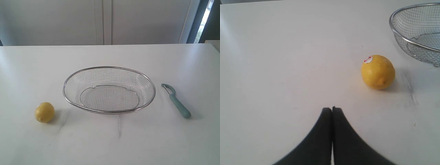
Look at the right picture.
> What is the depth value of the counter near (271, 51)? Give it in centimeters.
39 cm
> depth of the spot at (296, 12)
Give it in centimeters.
56 cm
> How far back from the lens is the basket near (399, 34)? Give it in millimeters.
314 mm
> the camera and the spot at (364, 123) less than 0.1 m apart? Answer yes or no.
No
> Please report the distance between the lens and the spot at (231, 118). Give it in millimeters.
259 mm
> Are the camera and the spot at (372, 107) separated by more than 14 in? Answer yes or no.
No
